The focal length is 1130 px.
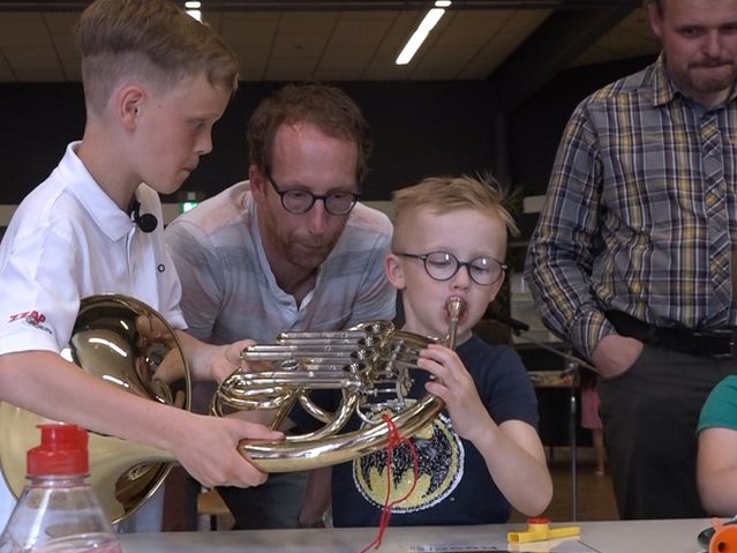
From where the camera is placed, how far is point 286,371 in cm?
158

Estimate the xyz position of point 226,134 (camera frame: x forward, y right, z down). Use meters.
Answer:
(14.60, -1.84, -1.85)

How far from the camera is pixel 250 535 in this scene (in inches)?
65.4

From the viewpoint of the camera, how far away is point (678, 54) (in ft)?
8.30

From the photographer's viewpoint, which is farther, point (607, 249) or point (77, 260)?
point (607, 249)

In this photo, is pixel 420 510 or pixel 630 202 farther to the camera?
pixel 630 202

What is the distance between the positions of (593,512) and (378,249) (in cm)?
550

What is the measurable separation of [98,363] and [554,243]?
138 cm

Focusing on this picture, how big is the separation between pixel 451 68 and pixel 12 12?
19.4ft

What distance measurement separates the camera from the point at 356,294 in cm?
256

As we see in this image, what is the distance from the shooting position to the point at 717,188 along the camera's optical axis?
102 inches

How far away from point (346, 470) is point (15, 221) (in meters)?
0.70

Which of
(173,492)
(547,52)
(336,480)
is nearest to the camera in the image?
(336,480)

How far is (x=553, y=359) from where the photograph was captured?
1288cm

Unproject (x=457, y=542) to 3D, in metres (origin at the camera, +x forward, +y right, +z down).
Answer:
(1.57, 0.12, 0.37)

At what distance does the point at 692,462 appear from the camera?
2523mm

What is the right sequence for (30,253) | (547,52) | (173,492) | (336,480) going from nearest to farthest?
(30,253), (336,480), (173,492), (547,52)

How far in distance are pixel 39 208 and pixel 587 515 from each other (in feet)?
20.5

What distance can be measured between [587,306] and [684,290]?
21cm

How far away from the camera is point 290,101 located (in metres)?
2.31

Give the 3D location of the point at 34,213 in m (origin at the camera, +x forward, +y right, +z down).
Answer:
(1.68, -0.51, -0.10)

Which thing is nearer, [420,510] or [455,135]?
[420,510]

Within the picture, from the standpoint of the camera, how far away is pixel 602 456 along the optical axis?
11.2 m
